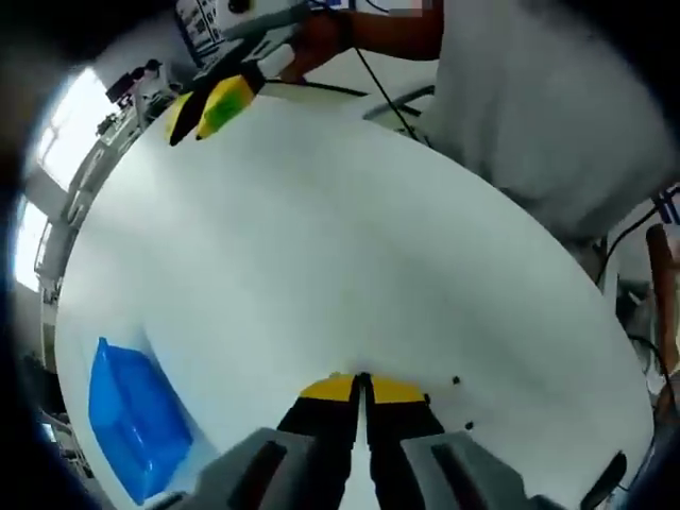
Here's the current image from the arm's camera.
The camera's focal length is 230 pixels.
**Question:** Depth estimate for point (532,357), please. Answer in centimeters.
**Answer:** 11.6cm

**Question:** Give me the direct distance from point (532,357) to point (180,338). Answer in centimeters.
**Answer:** 27.7cm

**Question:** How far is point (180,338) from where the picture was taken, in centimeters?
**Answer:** 13.9cm

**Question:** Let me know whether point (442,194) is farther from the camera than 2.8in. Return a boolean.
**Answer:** true

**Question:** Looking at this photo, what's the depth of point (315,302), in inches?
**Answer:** 5.5in

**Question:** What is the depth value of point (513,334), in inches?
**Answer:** 4.9in

